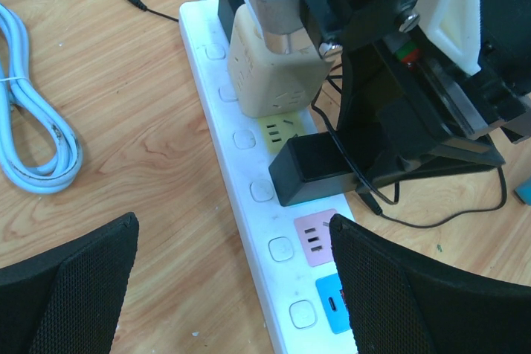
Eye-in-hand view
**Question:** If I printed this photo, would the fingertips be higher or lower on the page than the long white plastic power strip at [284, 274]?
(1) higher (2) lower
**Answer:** (1) higher

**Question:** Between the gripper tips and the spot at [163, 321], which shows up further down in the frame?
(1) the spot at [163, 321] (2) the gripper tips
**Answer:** (1) the spot at [163, 321]

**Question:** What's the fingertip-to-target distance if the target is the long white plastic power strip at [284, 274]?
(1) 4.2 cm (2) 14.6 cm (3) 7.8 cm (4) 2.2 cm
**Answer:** (3) 7.8 cm

